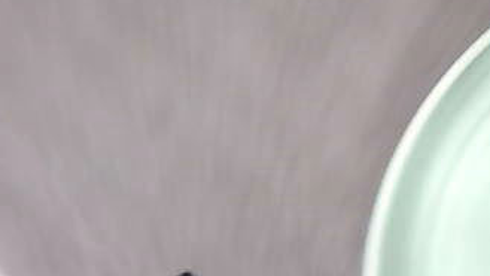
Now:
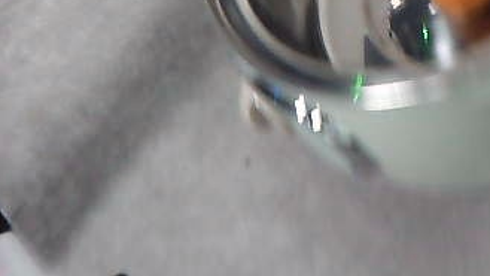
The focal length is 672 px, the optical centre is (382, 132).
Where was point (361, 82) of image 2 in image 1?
out of view
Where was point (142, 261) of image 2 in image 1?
out of view
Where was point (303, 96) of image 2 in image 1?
out of view
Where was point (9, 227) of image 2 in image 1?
out of view
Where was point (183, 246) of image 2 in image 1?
out of view
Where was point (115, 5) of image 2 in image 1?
out of view
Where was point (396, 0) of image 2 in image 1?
out of view
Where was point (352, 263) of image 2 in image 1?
out of view
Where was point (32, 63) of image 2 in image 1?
out of view
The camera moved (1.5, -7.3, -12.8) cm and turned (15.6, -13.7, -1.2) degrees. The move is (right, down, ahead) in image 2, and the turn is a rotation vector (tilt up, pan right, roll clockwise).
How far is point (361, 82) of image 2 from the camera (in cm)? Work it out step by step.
Match in image 1: out of view, so can't triangulate
Depth ≈ 27.4 cm
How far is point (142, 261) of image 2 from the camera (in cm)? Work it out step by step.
Match in image 1: out of view, so can't triangulate
Depth ≈ 46.2 cm
